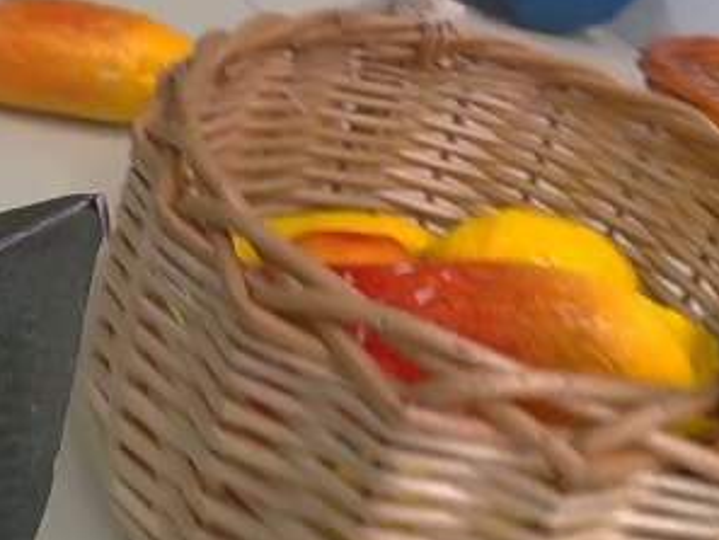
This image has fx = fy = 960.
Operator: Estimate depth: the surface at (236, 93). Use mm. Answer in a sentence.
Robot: I'd say 273 millimeters.
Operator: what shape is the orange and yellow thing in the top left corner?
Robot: long and rounded
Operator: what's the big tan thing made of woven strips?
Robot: it's a wicker basket.
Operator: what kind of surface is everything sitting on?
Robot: it's all sitting on a plain, pale, off-white surface.
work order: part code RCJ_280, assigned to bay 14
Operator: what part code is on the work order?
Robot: the part code is RCJ_280.
